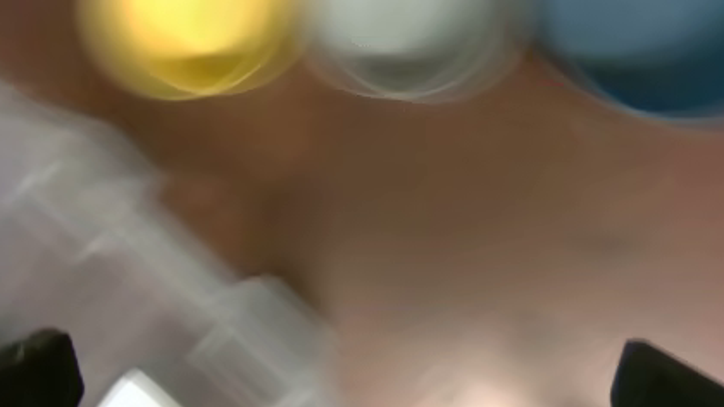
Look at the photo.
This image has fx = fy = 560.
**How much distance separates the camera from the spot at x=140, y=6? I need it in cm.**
Maybe 35.0 cm.

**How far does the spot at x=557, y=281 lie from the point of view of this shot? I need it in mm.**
373 mm, roughly.

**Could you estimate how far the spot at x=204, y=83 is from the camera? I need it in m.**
The spot at x=204, y=83 sits about 0.364 m away.

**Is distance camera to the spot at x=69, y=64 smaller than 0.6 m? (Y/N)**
Y.

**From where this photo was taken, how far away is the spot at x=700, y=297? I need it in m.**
It's 0.367 m away.

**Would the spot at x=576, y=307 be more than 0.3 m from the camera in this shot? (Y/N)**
Y.

